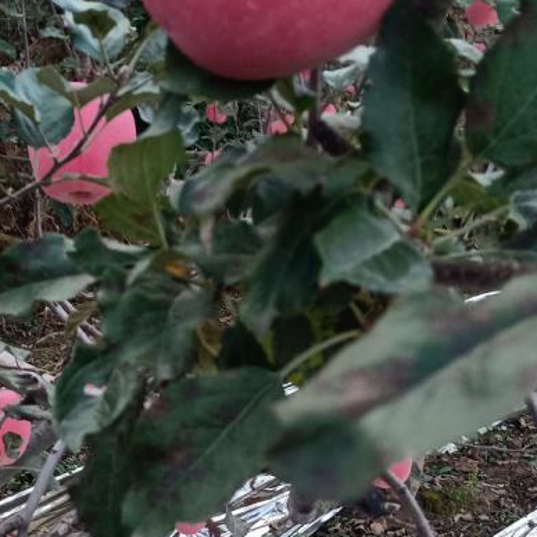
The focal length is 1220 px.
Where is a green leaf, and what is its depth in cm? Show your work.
Pixel: (412, 106)
Opposite edges: (405, 0), (416, 212)
Apparent size = √((416 − 405)² + (212 − 0)²) = 212 px
True size ≈ 6.1 cm
Depth = focal length × true size ÷ apparent size = 1220 × 6.1 ÷ 212 = 35.1 cm
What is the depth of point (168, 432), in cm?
35.8
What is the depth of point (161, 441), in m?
0.36
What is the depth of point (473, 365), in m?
0.25
